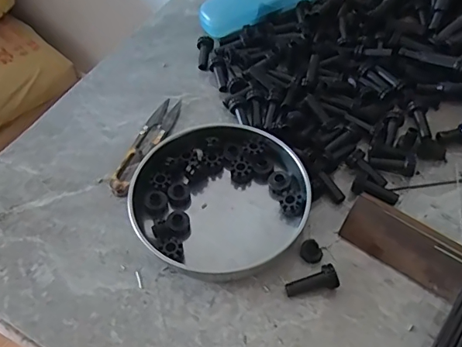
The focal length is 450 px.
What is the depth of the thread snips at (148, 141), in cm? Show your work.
Endpoints: (179, 99), (112, 193)
Physical size ≈ 10.5 cm
Apparent size = √((179 − 112)² + (193 − 99)²) = 115 px
Distance from the camera = focal length × physical size / apparent size = 450 × 10.5 / 115 = 41.1 cm
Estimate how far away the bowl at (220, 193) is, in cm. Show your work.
Endpoints: (126, 199), (312, 199)
Physical size ≈ 15.2 cm
Apparent size = 312 − 126 = 186 px
Distance from the camera = focal length × physical size / apparent size = 450 × 15.2 / 186 = 36.8 cm
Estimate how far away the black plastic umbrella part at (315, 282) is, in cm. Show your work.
Endpoints: (285, 289), (337, 274)
Physical size ≈ 4.0 cm
Apparent size = √((337 − 285)² + (289 − 274)²) = 54 px
Distance from the camera = focal length × physical size / apparent size = 450 × 4.0 / 54 = 33.3 cm
